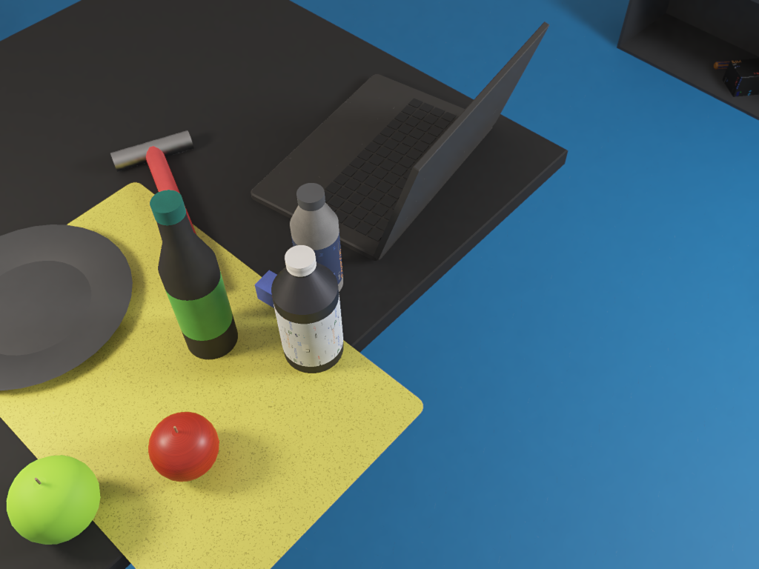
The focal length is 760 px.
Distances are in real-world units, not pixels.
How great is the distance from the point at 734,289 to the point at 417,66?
112.2 centimetres

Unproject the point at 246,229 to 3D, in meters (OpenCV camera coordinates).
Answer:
(-0.174, -0.072, 0.998)

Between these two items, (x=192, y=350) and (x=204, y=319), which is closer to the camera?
(x=204, y=319)

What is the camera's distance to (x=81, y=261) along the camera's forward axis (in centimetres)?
95.8

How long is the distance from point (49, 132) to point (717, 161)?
66.19 inches

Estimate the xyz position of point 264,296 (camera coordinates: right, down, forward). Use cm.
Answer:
(-13.7, 1.5, 91.2)

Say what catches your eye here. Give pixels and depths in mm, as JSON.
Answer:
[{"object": "bottle", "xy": [193, 281], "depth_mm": 765}]

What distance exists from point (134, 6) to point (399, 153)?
1.956 ft

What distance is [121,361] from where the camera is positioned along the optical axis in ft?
2.875

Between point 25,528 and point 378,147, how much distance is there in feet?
2.116

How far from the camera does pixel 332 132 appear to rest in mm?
1093

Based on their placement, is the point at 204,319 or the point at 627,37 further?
the point at 627,37

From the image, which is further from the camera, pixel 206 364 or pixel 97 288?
pixel 97 288

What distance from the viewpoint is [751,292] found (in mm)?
1785

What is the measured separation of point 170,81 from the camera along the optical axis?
118.9 centimetres

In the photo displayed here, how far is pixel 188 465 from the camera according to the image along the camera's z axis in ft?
2.444

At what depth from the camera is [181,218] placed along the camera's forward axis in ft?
2.352

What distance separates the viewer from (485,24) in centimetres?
244.9
